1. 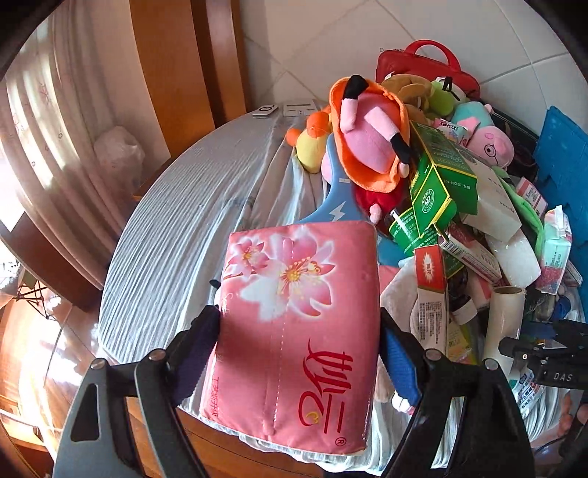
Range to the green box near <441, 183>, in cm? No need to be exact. About 15 centimetres
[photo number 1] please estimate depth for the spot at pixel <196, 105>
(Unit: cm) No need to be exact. About 62 centimetres
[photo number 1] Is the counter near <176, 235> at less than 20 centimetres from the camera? No
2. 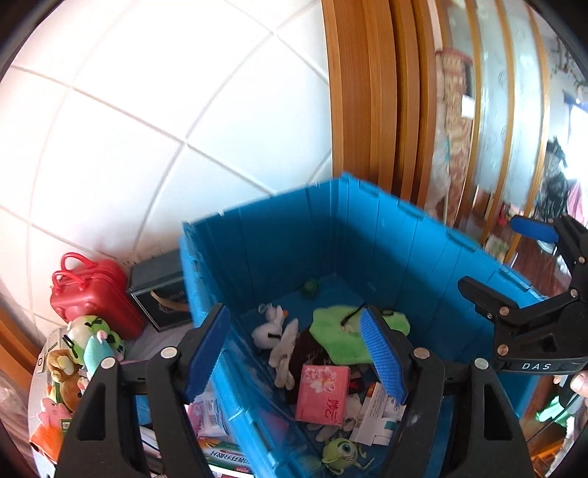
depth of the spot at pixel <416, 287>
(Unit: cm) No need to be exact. About 39 centimetres
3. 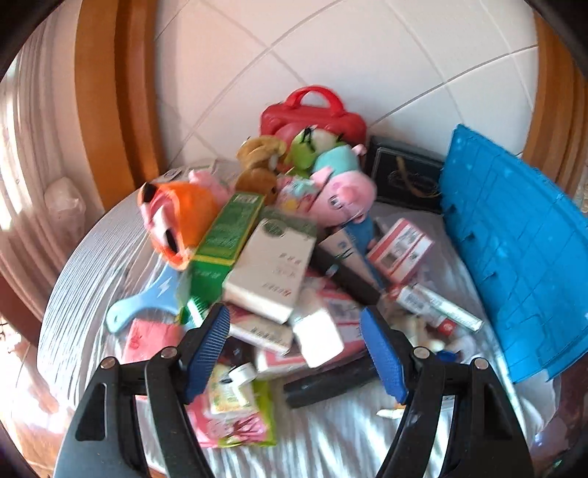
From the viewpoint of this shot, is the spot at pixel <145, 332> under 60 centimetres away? Yes
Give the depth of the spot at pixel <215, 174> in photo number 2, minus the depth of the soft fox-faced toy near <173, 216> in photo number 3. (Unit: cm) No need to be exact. 35 centimetres
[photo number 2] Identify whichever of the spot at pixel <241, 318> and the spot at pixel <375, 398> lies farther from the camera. The spot at pixel <241, 318>
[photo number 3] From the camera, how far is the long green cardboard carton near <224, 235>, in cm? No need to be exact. About 26 centimetres
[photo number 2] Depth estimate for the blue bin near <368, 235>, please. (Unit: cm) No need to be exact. About 49 centimetres
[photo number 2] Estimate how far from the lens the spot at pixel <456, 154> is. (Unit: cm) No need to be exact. About 84 centimetres
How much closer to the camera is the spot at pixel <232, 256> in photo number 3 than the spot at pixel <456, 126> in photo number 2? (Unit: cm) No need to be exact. 52 centimetres
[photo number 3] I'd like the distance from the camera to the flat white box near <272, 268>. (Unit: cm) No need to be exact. About 24 centimetres
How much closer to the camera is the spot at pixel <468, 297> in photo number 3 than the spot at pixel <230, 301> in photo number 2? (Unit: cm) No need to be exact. 13 centimetres
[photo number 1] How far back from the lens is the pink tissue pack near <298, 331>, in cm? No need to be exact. About 9 centimetres
